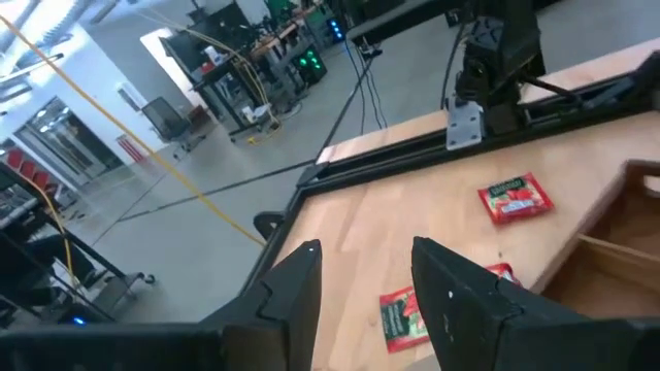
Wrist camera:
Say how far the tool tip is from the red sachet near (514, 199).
approximately 342 mm

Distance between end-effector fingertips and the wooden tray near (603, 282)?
approximately 282 mm

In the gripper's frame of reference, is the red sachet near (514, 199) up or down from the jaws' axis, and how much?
88 mm down

